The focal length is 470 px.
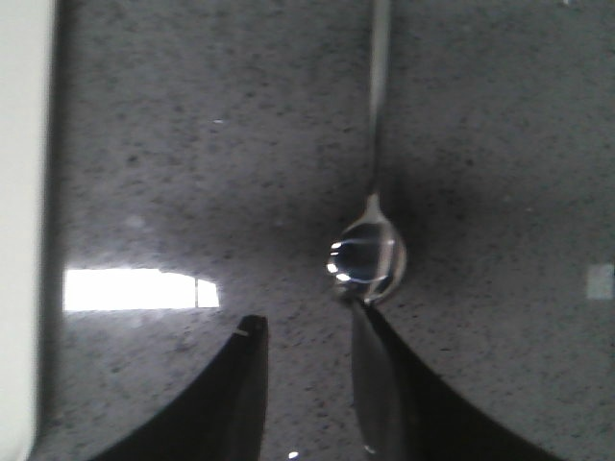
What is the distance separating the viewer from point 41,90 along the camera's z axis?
20.1 centimetres

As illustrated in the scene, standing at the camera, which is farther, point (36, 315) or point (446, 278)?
point (446, 278)

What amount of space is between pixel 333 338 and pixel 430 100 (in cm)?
12.3

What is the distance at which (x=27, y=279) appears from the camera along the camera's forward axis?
0.207m

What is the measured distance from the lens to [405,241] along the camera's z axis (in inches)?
9.07

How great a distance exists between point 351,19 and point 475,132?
8.0 cm

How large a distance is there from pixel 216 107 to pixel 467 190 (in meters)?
0.126

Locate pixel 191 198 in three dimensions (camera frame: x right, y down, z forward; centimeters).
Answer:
(-5.1, -1.0, 21.6)

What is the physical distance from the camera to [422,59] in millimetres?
225

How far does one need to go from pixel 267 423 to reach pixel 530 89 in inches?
8.10

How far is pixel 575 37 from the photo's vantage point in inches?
9.21

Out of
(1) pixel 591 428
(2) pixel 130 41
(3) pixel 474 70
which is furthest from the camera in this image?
(1) pixel 591 428

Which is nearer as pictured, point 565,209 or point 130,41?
point 130,41

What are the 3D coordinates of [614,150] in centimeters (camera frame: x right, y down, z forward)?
(15.6, -3.5, 24.1)

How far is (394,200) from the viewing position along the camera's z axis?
0.748 feet

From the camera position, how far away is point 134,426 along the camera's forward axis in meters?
0.220

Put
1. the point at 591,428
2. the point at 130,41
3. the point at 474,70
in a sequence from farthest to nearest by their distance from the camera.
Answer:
the point at 591,428 > the point at 474,70 > the point at 130,41

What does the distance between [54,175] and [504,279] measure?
0.712ft

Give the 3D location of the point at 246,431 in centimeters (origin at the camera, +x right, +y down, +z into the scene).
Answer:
(-1.0, 3.7, 8.2)

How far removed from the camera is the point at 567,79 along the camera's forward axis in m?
0.235

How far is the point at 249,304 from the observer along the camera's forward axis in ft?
0.731

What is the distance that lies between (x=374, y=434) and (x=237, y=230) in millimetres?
138
